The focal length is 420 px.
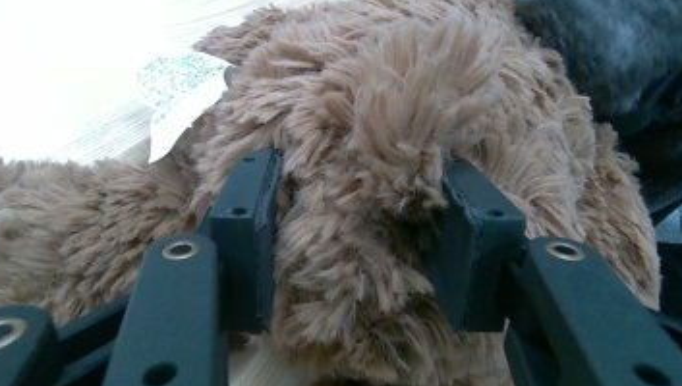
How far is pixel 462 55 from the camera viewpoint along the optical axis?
10.7cm

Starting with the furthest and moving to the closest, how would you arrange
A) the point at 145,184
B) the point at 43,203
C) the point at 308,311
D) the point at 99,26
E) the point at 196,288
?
1. the point at 99,26
2. the point at 145,184
3. the point at 43,203
4. the point at 308,311
5. the point at 196,288

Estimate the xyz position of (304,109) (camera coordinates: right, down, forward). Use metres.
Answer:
(-0.010, -0.022, 0.111)

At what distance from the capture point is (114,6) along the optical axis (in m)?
0.306

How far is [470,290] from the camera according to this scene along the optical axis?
8.2 centimetres

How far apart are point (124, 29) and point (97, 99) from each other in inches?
3.23

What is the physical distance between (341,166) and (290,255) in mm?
24

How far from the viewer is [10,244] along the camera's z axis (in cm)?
11.7

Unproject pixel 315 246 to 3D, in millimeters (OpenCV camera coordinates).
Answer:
(-6, 12, 92)

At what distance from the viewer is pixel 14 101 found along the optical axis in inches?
8.66

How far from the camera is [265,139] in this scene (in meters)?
0.117

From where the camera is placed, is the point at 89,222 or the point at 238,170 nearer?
the point at 238,170

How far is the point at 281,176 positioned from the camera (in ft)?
0.334

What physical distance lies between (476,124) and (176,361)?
8.7 cm

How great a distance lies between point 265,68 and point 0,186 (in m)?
0.093

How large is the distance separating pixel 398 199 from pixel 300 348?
4.2cm

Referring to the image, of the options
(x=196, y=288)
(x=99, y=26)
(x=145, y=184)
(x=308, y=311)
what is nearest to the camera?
(x=196, y=288)

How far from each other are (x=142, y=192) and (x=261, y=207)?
8.1 cm

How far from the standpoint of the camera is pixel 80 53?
0.855 feet

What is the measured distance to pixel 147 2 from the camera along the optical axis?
12.62 inches

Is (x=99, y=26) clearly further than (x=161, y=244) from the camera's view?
Yes

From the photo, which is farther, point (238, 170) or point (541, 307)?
point (238, 170)

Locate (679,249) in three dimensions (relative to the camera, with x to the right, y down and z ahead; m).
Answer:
(0.204, 0.034, 0.261)
